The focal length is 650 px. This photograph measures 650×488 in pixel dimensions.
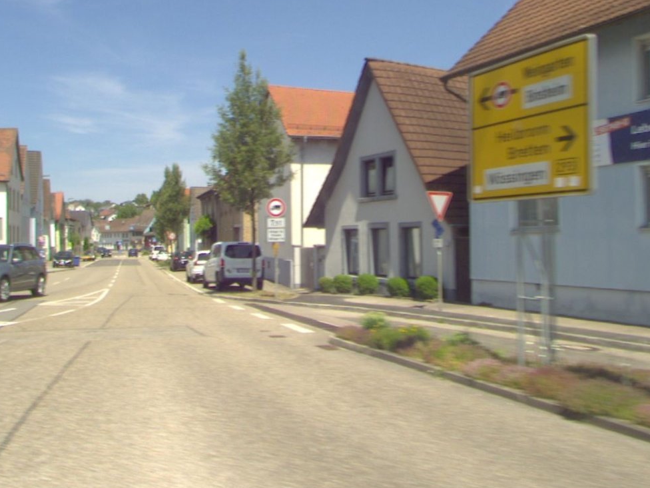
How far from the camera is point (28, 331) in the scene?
429 inches

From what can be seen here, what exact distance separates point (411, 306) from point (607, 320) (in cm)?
522

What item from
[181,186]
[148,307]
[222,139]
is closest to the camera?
[148,307]

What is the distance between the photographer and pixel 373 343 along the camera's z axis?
9.39m

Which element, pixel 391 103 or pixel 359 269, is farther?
pixel 359 269

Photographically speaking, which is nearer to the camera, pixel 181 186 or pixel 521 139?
pixel 521 139

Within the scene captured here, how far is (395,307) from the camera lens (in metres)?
18.2

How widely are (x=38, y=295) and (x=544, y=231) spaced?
1487 cm

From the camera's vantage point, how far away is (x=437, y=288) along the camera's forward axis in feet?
63.9

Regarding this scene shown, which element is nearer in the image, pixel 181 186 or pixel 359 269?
pixel 359 269

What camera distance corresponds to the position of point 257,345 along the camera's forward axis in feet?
33.3

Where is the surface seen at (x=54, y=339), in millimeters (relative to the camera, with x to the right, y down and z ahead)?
(-4236, 1436, 9954)

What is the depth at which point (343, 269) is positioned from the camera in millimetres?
24575

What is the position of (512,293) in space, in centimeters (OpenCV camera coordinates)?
(480, 123, 1741)

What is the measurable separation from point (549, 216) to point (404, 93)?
6.30 metres

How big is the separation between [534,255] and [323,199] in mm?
10309

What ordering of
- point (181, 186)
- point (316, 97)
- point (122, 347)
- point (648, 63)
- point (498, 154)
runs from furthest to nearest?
1. point (181, 186)
2. point (316, 97)
3. point (648, 63)
4. point (122, 347)
5. point (498, 154)

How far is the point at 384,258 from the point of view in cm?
2280

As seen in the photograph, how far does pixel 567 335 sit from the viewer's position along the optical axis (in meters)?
13.5

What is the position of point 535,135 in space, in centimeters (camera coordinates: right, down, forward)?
(222, -111, 714)

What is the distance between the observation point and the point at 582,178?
21.6 feet

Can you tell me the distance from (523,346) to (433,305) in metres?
7.10

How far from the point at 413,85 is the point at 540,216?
6456 millimetres
